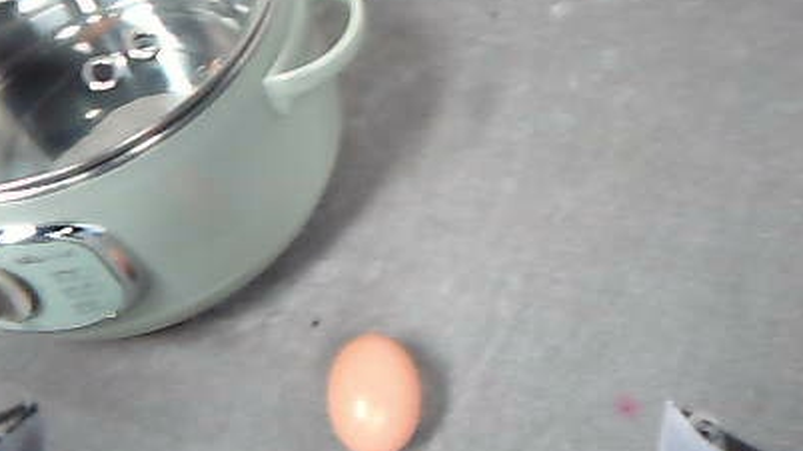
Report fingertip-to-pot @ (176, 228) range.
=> 28.6 cm
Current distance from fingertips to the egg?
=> 26.6 cm
